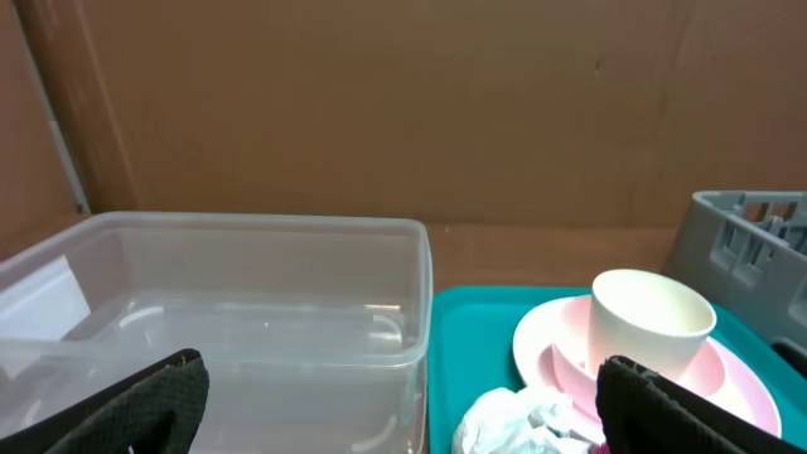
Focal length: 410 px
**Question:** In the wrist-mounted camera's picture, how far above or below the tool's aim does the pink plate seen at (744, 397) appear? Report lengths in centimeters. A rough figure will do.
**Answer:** Down 17 cm.

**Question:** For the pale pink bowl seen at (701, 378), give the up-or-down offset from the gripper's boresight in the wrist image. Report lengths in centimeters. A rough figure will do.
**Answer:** Down 15 cm.

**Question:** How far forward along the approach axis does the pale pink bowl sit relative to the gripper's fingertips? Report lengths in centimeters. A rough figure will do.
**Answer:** ~14 cm.

